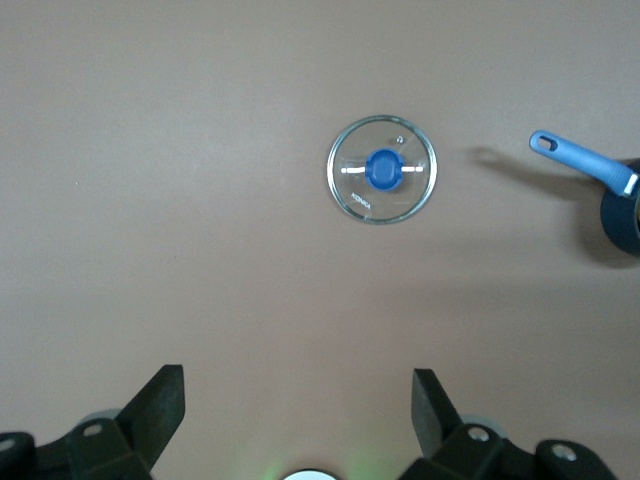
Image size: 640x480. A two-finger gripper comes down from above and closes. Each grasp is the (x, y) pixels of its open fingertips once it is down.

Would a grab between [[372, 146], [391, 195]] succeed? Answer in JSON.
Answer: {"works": true}

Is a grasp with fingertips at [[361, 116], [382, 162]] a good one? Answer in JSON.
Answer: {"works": false, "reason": "finger_hits_object"}

